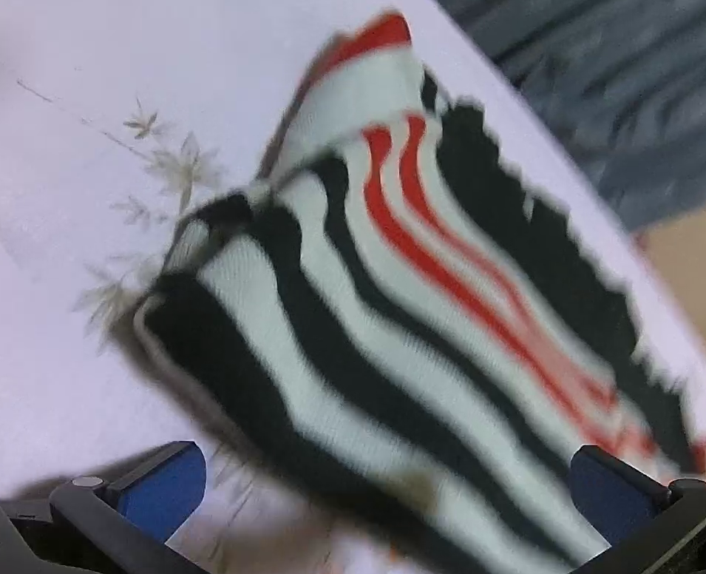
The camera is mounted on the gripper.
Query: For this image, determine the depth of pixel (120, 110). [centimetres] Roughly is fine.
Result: 14 cm.
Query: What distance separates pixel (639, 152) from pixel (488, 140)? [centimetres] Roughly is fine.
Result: 134 cm.
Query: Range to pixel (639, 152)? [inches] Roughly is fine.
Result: 55 in.
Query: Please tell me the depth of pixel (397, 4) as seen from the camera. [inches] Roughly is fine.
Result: 14 in.
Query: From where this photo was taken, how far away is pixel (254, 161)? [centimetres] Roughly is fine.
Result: 18 cm.
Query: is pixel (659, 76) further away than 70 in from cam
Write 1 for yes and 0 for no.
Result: 0
